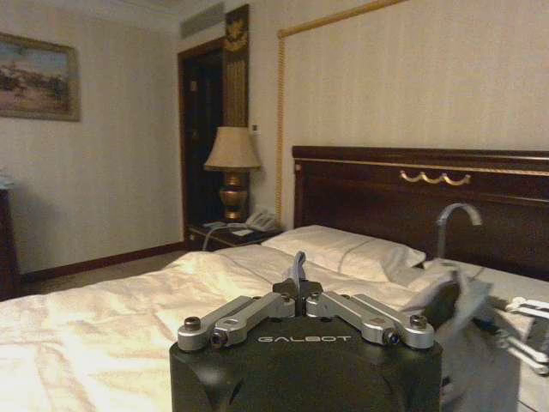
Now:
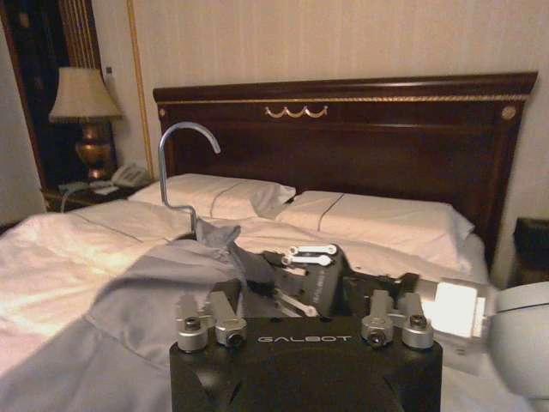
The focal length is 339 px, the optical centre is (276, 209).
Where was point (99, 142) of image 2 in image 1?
[239, 189]
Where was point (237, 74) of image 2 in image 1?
[373, 138]
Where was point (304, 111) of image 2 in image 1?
[442, 178]
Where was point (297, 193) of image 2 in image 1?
[427, 259]
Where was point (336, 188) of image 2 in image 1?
[470, 259]
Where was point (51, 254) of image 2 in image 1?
[207, 289]
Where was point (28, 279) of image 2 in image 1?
[194, 310]
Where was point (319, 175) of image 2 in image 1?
[454, 243]
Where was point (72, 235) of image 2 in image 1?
[225, 276]
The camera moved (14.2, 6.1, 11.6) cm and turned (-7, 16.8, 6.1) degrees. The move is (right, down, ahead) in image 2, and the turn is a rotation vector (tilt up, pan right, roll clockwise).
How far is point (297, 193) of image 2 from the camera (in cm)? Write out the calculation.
Same point in image 1: (427, 259)
Lens distortion: small
Corrected for the turn = (427, 259) rotated by (7, -16.8, -6.1) degrees = (320, 205)
Parallax in x = 320 - 297 = 23 px
Pixels from centre = 320 - 276 = 44 px
Depth = (focal length × move right - pixels from centre × move ahead) / parallax = (339 × 14.2 - 44 × 11.6) / 23 = (4813.8 - 510.4) / 23 = 4303.4 / 23 = 187.1 cm
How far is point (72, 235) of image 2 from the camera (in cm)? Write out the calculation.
Same point in image 1: (225, 276)
Lens distortion: small
Corrected for the turn = (225, 276) rotated by (7, -16.8, -6.1) degrees = (124, 249)
Parallax in x = 124 - 72 = 52 px
Pixels from centre = 124 - 276 = -152 px
Depth = (focal length × move right - pixels from centre × move ahead) / parallax = (339 × 14.2 - (-152) × 11.6) / 52 = (4813.8 - (-1763.2)) / 52 = 6577 / 52 = 126.5 cm
